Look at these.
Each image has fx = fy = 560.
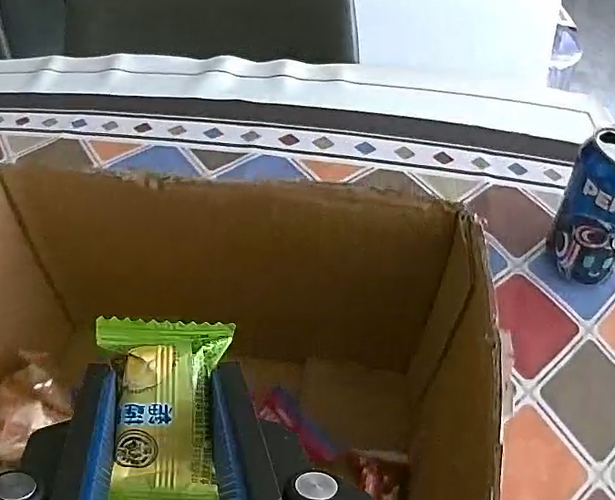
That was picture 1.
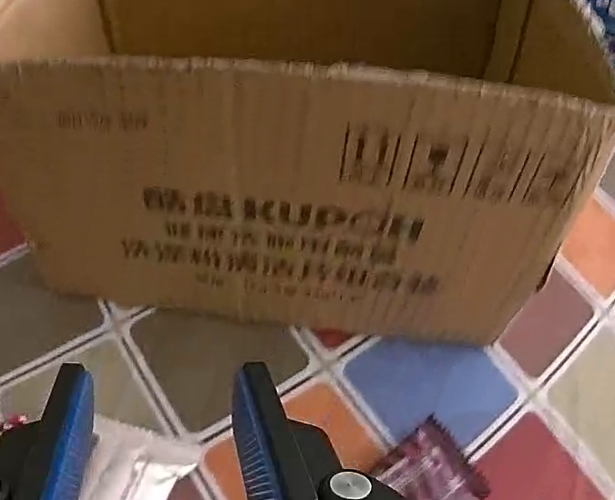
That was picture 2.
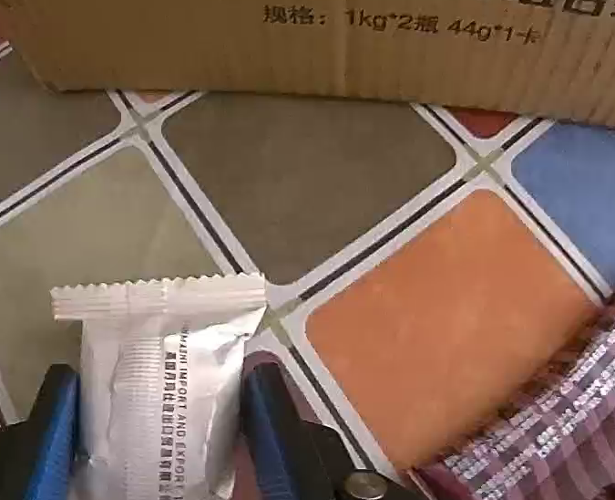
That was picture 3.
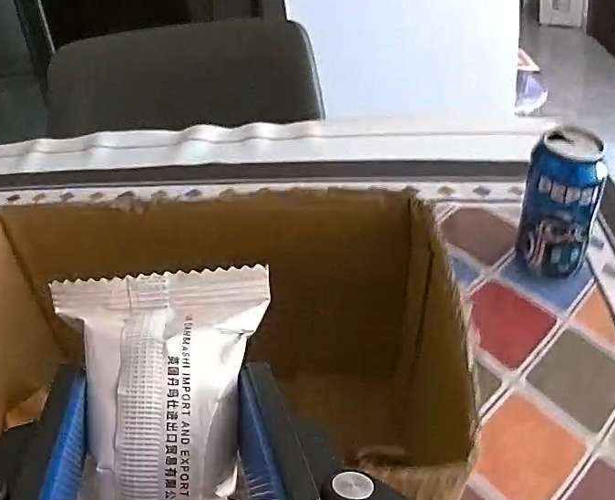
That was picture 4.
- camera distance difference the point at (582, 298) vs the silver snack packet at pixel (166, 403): 30.6 cm
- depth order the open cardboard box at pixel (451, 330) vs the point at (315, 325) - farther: The point at (315, 325)
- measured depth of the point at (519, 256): 44.5 cm
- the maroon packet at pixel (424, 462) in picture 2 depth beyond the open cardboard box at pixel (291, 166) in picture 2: 4.7 cm
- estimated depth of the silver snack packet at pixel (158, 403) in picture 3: 10.2 cm
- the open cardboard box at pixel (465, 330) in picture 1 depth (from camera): 23.0 cm
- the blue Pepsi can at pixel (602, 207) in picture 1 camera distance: 34.8 cm
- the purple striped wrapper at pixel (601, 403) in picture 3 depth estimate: 11.7 cm
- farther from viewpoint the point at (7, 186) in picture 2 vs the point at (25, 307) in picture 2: The point at (25, 307) in picture 2
